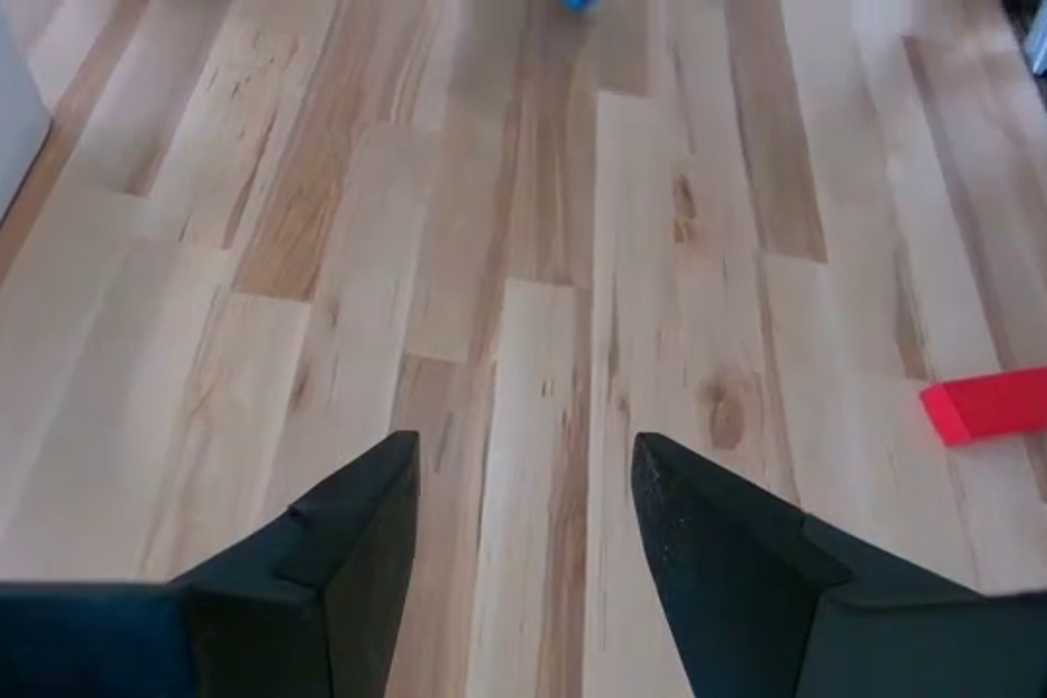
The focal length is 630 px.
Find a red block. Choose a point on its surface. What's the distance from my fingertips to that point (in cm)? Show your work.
Where the fingertips would meet: pixel (537, 464), depth ≈ 11.0 cm
Red block: pixel (1028, 400), depth ≈ 30.4 cm
Forward = object depth - fingertip depth = 30.4 - 11.0 = 19.4 cm
Right of the fingertips ≈ 25.8 cm
Down from the fingertips ≈ 0.3 cm
Straight-line distance = √(forward² + right² + down²) = √(19.4² + 25.8² + 0.3²) = 32.3 cm
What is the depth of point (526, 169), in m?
0.347
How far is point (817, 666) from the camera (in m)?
0.061
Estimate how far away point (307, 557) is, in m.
0.063
